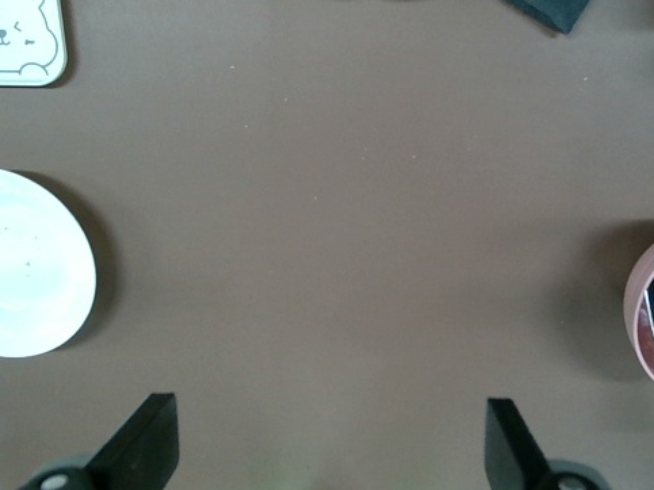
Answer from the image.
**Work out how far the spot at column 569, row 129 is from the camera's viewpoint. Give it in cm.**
53.5 cm

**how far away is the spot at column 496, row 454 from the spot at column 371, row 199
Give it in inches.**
18.1 in

